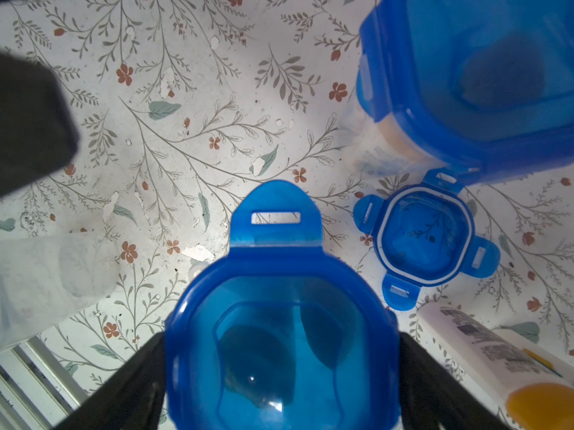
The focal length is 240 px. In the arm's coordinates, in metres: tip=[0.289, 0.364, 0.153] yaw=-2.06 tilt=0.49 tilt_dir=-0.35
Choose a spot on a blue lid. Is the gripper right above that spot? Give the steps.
Blue lid: at (295, 375)
Going straight down, the gripper lands at: (283, 348)
Gap right in the picture ≈ 0.005 m
Gap up in the picture ≈ -0.004 m
Picture right, in the arm's axes = (cos(yaw), sin(yaw)) = (cos(-2.06), sin(-2.06)) = (-0.470, -0.883)
Picture up, in the arm's axes = (-sin(yaw), cos(yaw)) = (0.883, -0.470)
Move = gap right × picture right + gap up × picture up = 0.005 × (-0.470, -0.883) + (-0.004) × (0.883, -0.470) = (-0.006, -0.003) m
Target = tip + move = (0.289, 0.364) + (-0.006, -0.003) = (0.283, 0.361) m
Length of the move = √((-0.006)² + (-0.003)²) = 0.007 m
Lined up (within 0.02 m)? 0.007 < 0.02, so yes
